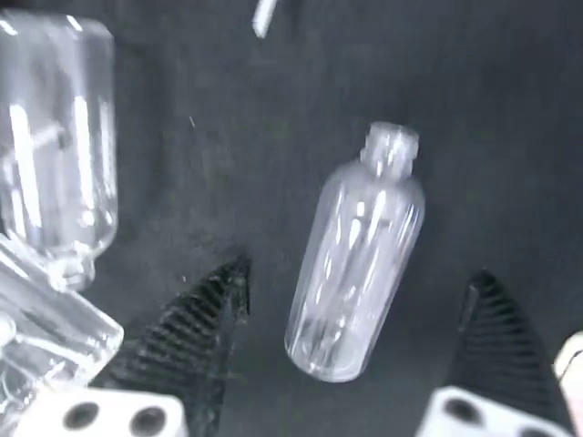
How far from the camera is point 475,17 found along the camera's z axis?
0.151 m

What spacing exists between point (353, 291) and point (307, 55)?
110 millimetres

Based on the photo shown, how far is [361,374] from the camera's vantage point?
0.230m

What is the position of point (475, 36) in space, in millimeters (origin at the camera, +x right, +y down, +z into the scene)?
(70, -65, 153)

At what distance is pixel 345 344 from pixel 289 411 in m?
0.066

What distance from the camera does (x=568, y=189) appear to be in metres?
0.178

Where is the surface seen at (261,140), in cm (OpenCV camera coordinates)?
(-1.0, -3.1, 17.4)

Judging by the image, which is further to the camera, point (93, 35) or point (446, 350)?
point (446, 350)

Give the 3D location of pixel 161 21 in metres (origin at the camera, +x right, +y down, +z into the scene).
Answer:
(-0.047, -0.072, 0.156)

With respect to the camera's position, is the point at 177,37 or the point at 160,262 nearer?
the point at 177,37

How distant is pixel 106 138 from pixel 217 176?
1.90 inches

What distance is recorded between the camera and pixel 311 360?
0.222 m

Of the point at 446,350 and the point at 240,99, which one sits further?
the point at 446,350

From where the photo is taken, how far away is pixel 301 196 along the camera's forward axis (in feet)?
0.608

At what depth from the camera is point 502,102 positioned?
0.534 ft

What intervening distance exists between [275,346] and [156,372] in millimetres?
147

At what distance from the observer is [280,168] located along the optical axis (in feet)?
0.590

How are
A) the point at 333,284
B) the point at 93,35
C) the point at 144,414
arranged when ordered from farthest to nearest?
the point at 333,284
the point at 93,35
the point at 144,414

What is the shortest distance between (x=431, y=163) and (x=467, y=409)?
0.388ft

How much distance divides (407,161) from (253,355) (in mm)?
134

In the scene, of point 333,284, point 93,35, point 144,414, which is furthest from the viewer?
point 333,284

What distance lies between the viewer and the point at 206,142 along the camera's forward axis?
0.578ft

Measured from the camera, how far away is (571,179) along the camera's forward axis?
17.6cm
